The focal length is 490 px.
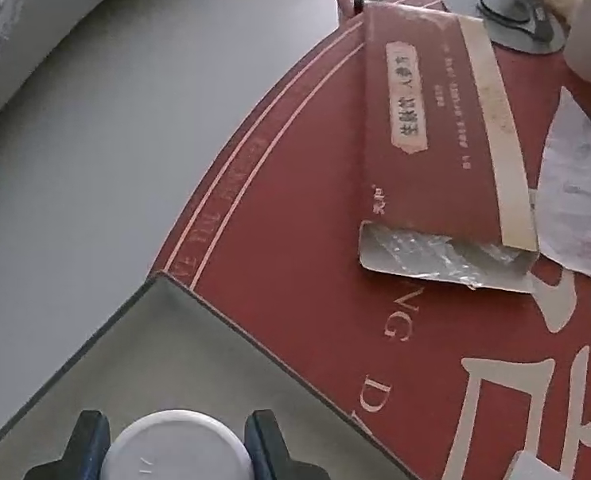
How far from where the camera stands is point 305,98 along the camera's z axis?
0.40m

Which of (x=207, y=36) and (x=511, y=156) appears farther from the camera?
(x=207, y=36)

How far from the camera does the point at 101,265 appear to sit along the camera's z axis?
822 millimetres

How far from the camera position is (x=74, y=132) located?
0.99 metres

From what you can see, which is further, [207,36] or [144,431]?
[207,36]

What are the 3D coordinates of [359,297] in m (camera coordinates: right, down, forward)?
(0.041, 0.035, 0.306)

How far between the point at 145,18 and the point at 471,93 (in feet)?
3.65

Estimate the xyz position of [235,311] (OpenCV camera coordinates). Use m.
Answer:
(-0.037, 0.045, 0.300)

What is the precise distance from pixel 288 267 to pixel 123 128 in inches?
31.87

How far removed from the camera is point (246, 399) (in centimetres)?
26.8

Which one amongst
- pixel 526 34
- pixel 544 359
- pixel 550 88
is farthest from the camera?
pixel 526 34

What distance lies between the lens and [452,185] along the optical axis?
0.33m

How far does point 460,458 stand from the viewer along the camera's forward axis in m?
0.25

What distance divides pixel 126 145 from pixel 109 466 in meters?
0.97

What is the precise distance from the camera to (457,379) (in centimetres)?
27.9

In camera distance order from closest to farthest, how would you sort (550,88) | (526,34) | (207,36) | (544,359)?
(544,359) → (550,88) → (526,34) → (207,36)

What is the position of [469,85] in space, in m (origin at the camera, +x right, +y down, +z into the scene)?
(0.151, -0.130, 0.381)

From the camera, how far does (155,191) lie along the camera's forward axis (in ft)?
2.98

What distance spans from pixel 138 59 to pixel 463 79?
954mm

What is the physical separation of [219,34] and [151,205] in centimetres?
54.7

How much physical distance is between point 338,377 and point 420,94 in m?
0.23

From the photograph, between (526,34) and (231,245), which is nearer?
(231,245)

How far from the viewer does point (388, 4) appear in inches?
17.51
